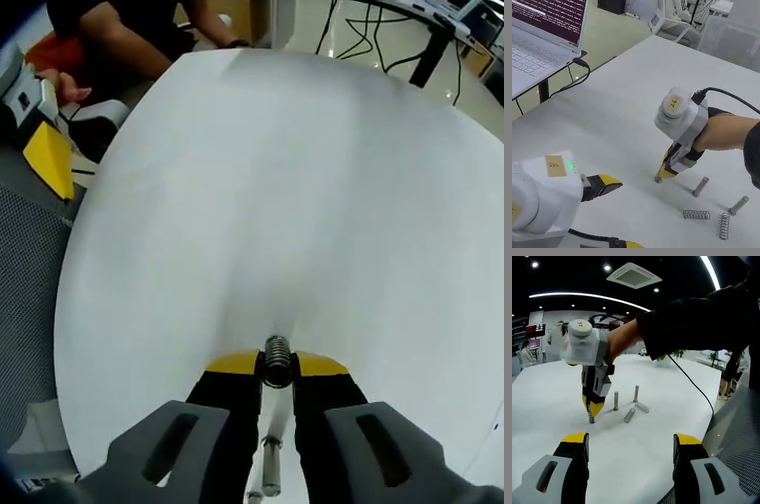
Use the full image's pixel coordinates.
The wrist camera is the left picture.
**Question:** Estimate depth: the surface at 379,162. Use millimetres. A rough figure will do. Say it as you would aloud.
**Answer:** One hundred sixty-nine millimetres.

**Question:** How far back from the lens is the surface at 167,152 in millimetres? A rough figure will do. Say it as you would aloud.
**Answer:** One hundred ninety-one millimetres.

**Question:** distance camera the surface at 396,269
Use millimetres. A rough figure will do. Say it as you would aloud.
**Answer:** One hundred forty-six millimetres.

**Question:** How far is the surface at 393,124 from the surface at 125,157 in millimetres? A rough figure will do. Say it as you would aloud.
**Answer:** Two hundred ninety-seven millimetres.

**Question:** The surface at 397,88 is how far from the surface at 379,162 in millimetres? A rough figure will do. Say it as you would aloud.
**Answer:** One hundred sixty-eight millimetres.

**Question:** Camera-wise, the surface at 393,124 or the surface at 427,343, which is closer?
**Answer:** The surface at 427,343.

